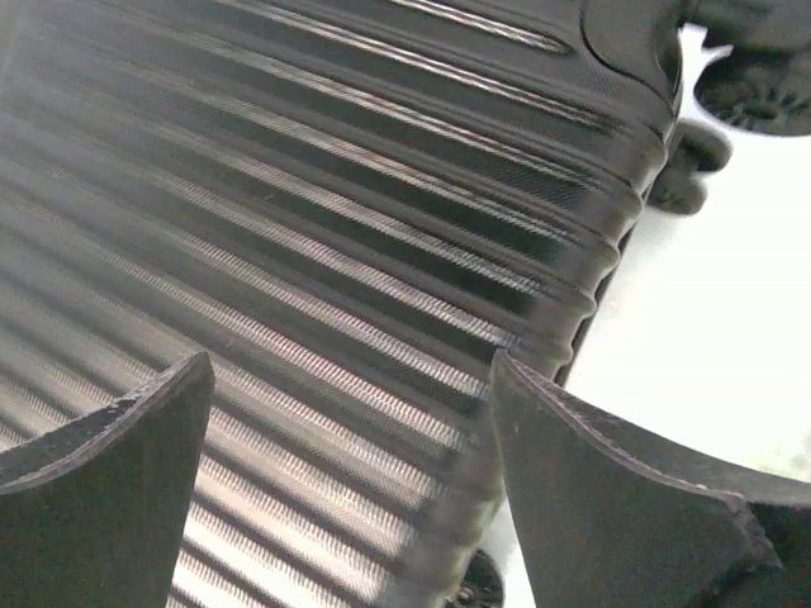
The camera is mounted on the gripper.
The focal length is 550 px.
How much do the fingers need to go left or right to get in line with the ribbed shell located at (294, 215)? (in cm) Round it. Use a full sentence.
The left-right offset of the ribbed shell located at (294, 215) with respect to the end effector is 2 cm to the left.
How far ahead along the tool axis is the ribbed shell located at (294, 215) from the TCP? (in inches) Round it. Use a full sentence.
Projected onto the approach axis, the distance from the fingertips to the ribbed shell located at (294, 215) comes to 3 in.
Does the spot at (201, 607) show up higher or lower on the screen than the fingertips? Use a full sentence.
In the picture, the spot at (201, 607) appears lower than the fingertips.
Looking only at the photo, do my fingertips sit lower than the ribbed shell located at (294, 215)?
Yes.
